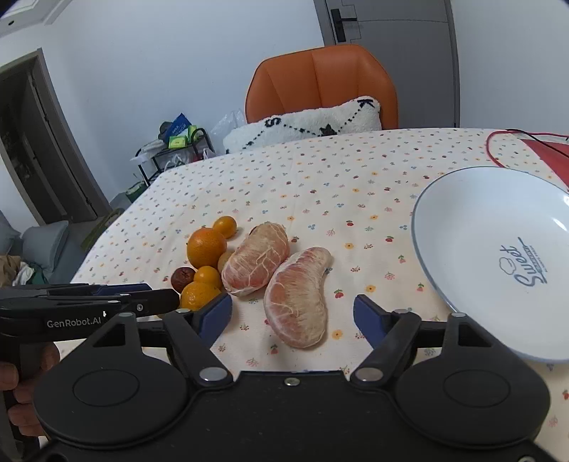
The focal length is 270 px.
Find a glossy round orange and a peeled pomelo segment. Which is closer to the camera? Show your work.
Glossy round orange: at (206, 246), depth: about 22.7 cm
Peeled pomelo segment: at (295, 308), depth: about 17.8 cm
Comparison: 17.8 < 22.7
Closer: peeled pomelo segment
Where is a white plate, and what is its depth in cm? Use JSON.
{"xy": [489, 230], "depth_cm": 19.2}
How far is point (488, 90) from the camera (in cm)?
97.0
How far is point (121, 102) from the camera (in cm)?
172.8
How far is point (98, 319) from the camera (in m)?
0.114
